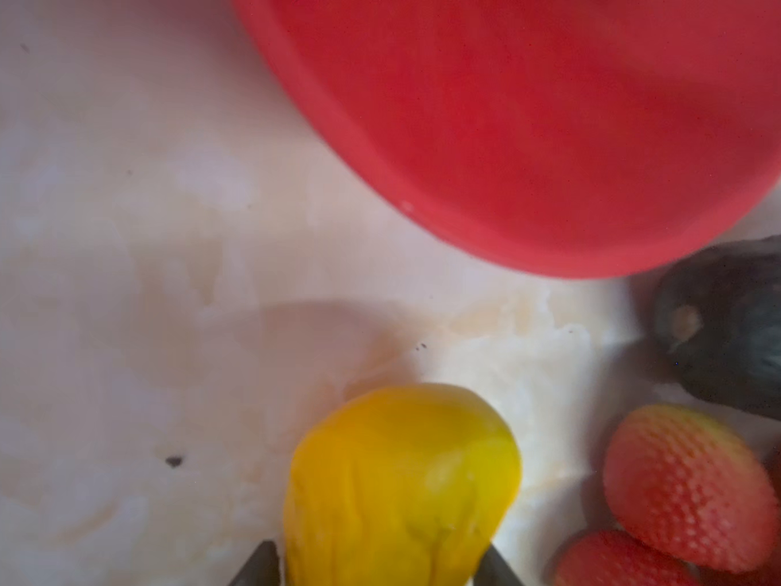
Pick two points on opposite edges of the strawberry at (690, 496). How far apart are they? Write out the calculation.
Real span ≈ 3.4 cm
Opposite edges: (669, 554), (718, 422)
Apparent span = √((718 − 669)² + (554 − 422)²) = 141 px
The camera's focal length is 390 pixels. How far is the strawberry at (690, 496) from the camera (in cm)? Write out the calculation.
Depth = focal length × real span ÷ apparent span = 390 × 3.4 ÷ 141 = 9.4 cm
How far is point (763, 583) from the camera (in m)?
0.112
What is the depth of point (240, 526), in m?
0.100
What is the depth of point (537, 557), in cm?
12.7
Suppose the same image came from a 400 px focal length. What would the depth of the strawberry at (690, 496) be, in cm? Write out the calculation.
Depth = focal length × real span ÷ apparent span = 400 × 3.4 ÷ 141 = 9.6 cm
